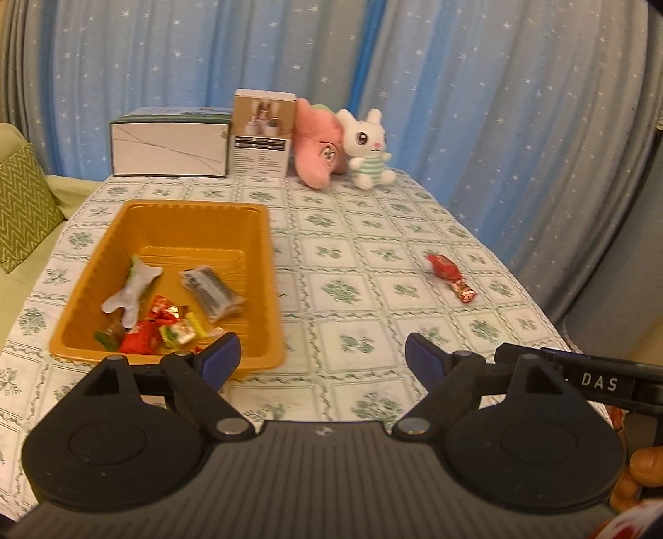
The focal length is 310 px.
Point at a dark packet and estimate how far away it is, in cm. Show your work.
Position in the image: (213, 292)
Edge pixels: (196, 300), (223, 280)
Size in the image = sqrt((223 - 196)^2 + (300 - 280)^2) = 34 px
Physical size ≈ 3.9 cm
Depth = focal length * physical size / size in the image = 310 * 3.9 / 34 = 35.6 cm
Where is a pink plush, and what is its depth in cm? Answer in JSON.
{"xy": [319, 149], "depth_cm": 65.9}
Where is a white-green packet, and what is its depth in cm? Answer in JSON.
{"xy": [132, 290], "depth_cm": 30.6}
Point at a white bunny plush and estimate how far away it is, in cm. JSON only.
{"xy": [369, 149], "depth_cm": 65.3}
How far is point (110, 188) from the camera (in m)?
0.515
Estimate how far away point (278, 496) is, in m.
0.041
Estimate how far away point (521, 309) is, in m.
0.449
